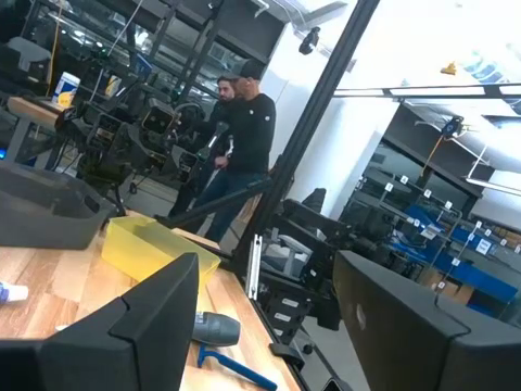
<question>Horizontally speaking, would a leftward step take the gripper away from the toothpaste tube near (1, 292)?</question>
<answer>no</answer>
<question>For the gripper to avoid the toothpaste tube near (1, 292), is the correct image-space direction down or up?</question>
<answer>up</answer>
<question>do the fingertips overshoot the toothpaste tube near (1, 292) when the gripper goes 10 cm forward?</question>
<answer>no</answer>
